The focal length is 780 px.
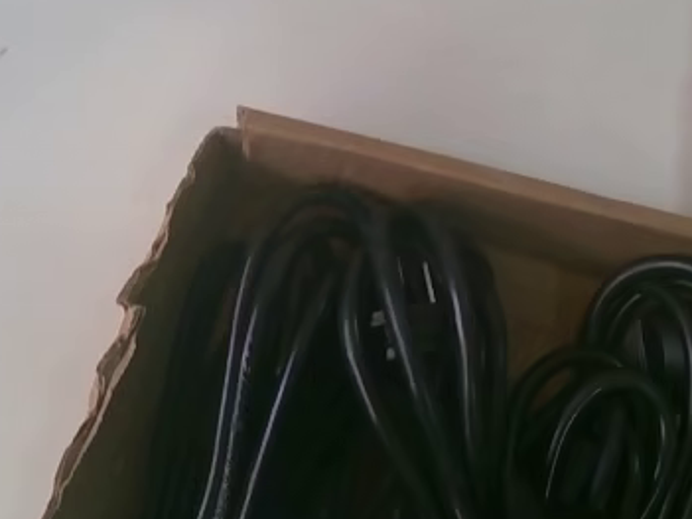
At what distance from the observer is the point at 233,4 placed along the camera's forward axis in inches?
11.51

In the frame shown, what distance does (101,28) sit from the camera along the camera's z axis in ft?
0.929

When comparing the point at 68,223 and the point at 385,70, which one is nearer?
the point at 68,223

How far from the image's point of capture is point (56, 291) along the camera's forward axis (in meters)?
0.257

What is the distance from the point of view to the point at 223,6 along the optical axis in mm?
291

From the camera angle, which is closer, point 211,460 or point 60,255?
point 211,460

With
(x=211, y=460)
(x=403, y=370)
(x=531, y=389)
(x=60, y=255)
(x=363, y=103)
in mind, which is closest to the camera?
(x=403, y=370)

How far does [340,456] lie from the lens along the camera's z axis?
23.5 cm

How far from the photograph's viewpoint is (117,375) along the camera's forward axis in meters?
0.206

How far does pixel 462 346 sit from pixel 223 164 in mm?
98

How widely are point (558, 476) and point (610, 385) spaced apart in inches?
1.18

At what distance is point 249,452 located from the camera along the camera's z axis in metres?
0.214

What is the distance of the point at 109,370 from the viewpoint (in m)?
0.205

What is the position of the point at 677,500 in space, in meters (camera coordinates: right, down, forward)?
(0.097, 0.070, 0.223)

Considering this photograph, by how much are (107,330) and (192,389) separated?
38 mm

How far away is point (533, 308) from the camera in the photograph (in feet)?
0.880

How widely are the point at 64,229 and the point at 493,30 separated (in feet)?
0.583

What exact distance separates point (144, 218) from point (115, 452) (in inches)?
3.35

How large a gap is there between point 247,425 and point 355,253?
0.056 metres

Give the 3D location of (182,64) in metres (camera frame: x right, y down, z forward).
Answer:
(-0.060, -0.072, 0.283)

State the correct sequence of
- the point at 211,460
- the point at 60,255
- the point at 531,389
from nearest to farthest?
1. the point at 211,460
2. the point at 531,389
3. the point at 60,255

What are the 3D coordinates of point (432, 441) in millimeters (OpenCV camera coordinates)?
(18, 38, 164)

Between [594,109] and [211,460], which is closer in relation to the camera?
[211,460]
